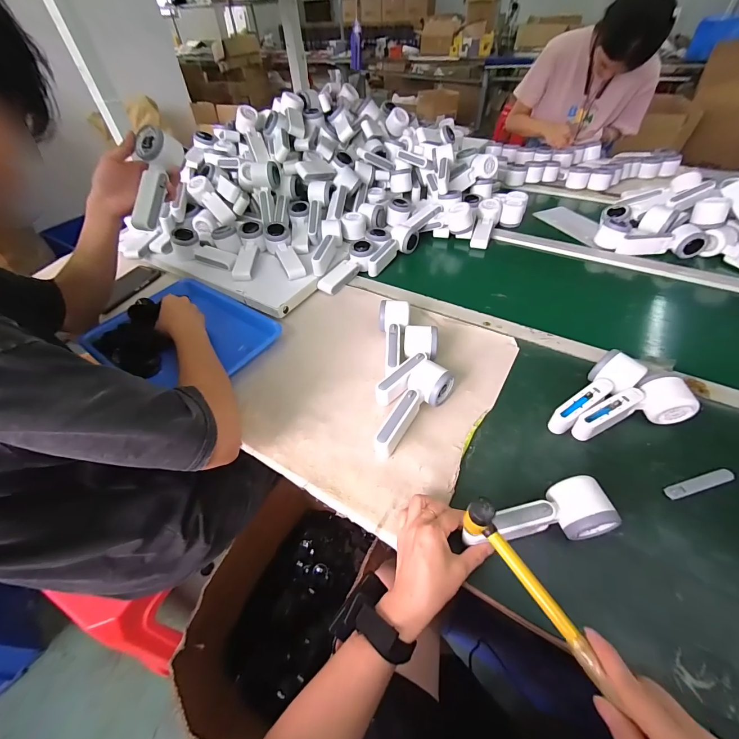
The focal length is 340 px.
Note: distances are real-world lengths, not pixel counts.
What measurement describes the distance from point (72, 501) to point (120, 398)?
22.2 centimetres

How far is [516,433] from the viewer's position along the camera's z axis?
49.4 centimetres

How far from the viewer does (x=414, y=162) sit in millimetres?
949

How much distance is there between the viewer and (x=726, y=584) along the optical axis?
0.355 m

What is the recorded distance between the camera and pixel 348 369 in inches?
23.50

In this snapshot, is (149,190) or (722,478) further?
(149,190)

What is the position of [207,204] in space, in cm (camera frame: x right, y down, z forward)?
(-40.4, -41.1, 84.7)

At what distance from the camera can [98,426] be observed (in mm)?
320

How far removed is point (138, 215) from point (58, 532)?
0.499 meters

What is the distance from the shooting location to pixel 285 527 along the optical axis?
88.8cm

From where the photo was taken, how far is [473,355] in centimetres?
59.4

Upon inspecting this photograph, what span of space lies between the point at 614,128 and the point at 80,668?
7.942 ft

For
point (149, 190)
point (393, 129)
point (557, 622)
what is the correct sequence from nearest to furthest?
1. point (557, 622)
2. point (149, 190)
3. point (393, 129)

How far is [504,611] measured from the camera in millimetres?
351

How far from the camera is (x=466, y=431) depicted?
19.41 inches

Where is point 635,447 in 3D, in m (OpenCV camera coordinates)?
(0.363, 0.106, 0.463)

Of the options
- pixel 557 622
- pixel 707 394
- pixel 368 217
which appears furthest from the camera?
pixel 368 217

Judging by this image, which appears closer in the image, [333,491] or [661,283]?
[333,491]

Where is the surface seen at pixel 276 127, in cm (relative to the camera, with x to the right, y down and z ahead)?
(-24.3, -63.1, 88.7)

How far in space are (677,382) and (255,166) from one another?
3.013 ft

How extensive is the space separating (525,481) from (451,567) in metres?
0.161

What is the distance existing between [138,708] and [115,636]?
0.462m

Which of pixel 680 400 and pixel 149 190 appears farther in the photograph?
pixel 149 190
